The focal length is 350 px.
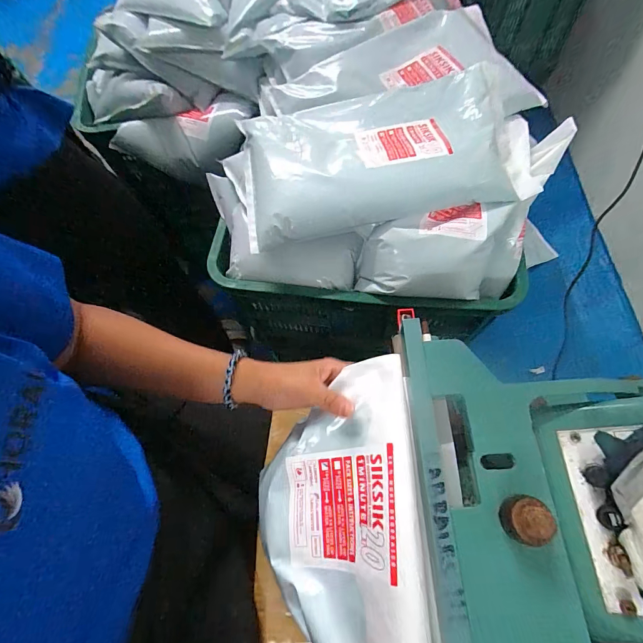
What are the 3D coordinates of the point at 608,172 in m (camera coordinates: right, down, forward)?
(1.079, -0.561, 1.286)

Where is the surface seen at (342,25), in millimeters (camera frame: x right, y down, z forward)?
(36, -499, 582)

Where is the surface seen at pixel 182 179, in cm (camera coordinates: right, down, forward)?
(-30.5, -31.3, 77.6)

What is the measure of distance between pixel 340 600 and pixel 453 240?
1.421ft

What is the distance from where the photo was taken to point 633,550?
0.850ft

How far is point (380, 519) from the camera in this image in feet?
0.91

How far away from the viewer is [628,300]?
101.7cm

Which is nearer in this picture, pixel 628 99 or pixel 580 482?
pixel 580 482

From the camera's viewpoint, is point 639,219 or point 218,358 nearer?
point 218,358

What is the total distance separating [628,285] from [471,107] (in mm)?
849

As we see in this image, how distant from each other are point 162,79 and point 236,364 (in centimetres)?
66.5

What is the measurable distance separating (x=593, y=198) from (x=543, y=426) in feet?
4.78

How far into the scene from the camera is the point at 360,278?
0.56 meters

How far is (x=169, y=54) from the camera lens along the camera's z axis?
0.67m

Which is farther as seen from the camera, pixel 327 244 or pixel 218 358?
pixel 327 244

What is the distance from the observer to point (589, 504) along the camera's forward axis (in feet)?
0.96

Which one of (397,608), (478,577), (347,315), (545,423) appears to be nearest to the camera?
(397,608)

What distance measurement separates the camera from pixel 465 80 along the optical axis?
0.55 m

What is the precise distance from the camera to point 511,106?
1.875 feet

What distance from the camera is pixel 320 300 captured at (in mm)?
560

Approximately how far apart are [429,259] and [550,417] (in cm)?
25.6

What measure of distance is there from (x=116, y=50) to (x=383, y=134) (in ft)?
1.90

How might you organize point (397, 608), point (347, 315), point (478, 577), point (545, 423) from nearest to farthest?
1. point (397, 608)
2. point (478, 577)
3. point (545, 423)
4. point (347, 315)
